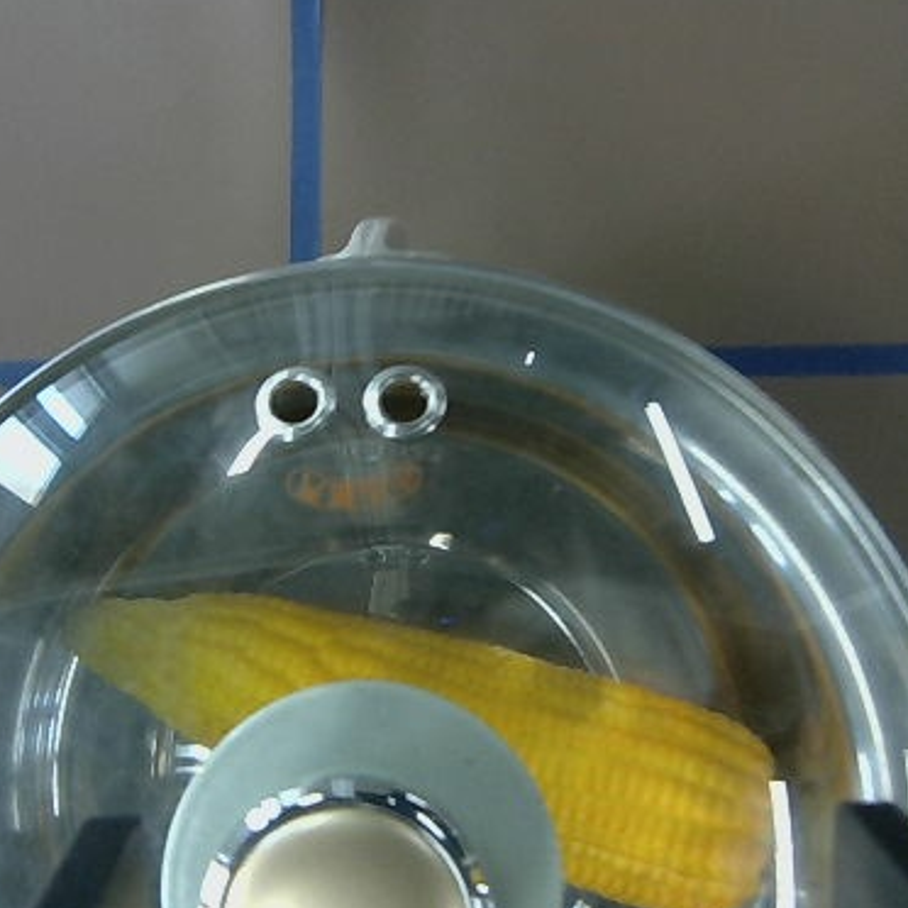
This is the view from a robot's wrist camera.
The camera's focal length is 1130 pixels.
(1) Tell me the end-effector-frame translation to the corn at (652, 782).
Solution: Move the gripper 0.047 metres to the right, 0.037 metres down and 0.101 metres forward.
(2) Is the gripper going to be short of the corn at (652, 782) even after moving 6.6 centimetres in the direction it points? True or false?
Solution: true
